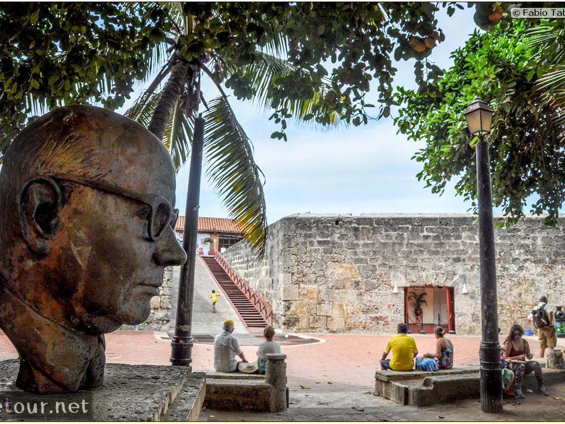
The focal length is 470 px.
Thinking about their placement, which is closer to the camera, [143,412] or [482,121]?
[143,412]

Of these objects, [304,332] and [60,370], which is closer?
[60,370]

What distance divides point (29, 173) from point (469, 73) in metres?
6.54

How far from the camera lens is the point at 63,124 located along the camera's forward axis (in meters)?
2.29

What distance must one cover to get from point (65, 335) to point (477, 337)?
47.8 feet

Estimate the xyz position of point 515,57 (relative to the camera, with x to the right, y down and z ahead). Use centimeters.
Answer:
(331, -219, 669)

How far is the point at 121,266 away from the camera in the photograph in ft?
7.22

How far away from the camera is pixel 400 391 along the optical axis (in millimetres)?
6209

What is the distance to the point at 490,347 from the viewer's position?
18.3ft

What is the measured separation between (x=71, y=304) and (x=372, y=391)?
5813mm

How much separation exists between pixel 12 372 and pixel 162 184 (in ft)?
5.08

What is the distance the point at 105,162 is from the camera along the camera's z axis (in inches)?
87.6

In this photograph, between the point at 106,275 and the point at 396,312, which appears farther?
the point at 396,312

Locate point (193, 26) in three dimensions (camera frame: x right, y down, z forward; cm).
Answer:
(-116, -242, 612)

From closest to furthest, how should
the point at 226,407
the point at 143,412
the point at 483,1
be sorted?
the point at 143,412
the point at 483,1
the point at 226,407

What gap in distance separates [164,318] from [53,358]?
466 inches

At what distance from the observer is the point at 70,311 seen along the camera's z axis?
7.26ft

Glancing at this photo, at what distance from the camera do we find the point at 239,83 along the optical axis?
134 inches

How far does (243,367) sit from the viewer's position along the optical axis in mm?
6592

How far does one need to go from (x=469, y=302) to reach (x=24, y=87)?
14.9 meters

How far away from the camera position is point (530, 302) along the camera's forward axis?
1525 cm

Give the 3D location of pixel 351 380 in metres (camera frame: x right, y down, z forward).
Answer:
(1.16, 2.82, 7.89)

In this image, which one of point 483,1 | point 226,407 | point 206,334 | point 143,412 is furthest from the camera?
point 206,334
